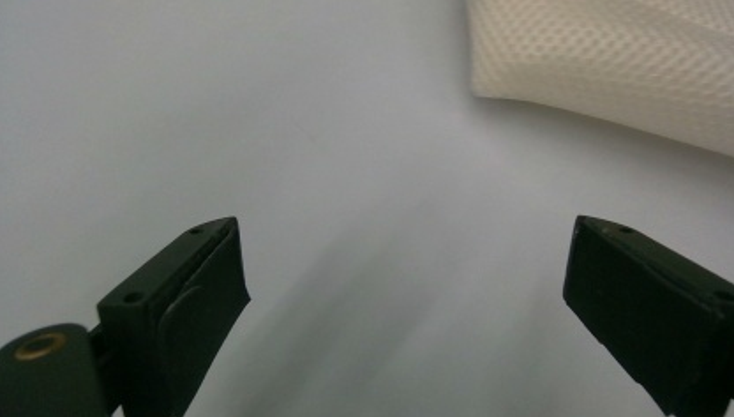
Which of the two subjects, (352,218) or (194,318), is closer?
(194,318)

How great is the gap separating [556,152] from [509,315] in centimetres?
8.2

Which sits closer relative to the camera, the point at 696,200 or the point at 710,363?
the point at 710,363

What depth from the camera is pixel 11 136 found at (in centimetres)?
15.6

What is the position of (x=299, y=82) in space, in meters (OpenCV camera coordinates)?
(-0.032, -0.059, 0.180)

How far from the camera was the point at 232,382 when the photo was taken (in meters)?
0.13

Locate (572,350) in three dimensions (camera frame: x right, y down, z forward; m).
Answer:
(0.079, 0.055, 0.146)

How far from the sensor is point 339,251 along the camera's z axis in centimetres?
15.3

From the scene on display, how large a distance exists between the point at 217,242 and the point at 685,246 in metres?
0.19

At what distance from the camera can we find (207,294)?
0.253 ft

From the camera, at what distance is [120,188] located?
0.15 metres

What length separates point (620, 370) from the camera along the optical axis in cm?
14.5

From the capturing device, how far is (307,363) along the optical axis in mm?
136

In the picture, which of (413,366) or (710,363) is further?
(413,366)

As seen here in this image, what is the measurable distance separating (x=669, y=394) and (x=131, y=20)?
0.24m

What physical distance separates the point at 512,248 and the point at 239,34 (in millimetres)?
163

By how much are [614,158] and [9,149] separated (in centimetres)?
26.4

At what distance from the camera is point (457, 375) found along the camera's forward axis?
139mm

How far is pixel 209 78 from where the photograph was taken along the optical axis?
0.18 m

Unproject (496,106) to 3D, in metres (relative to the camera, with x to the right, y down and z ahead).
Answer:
(0.063, -0.050, 0.187)

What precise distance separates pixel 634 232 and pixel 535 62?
104mm
